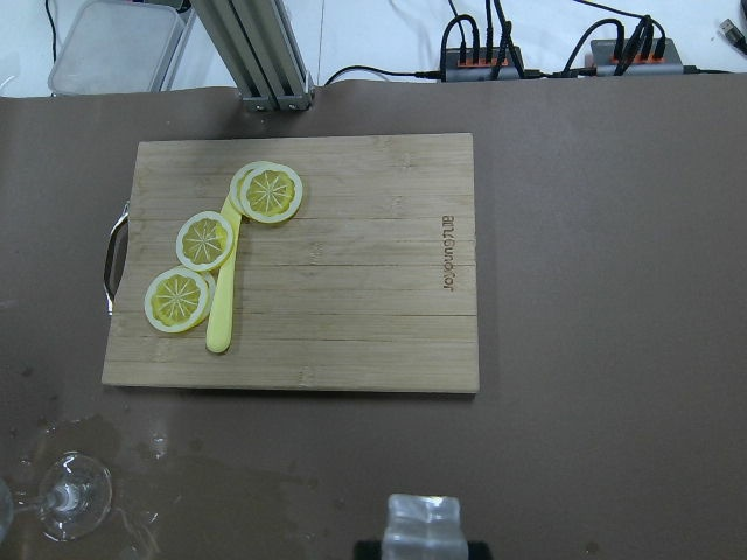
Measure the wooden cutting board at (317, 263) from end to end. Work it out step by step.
Real size ≈ 32.0 cm
Opposite edges: (126, 263), (474, 263)
Apparent size = 474 - 126 = 348 px
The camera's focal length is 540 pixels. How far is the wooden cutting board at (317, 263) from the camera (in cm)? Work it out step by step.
Distance = focal length × real size / apparent size = 540 × 32.0 / 348 = 49.7 cm
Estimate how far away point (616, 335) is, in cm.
45.7
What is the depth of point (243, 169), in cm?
50.9
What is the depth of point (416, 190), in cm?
49.5
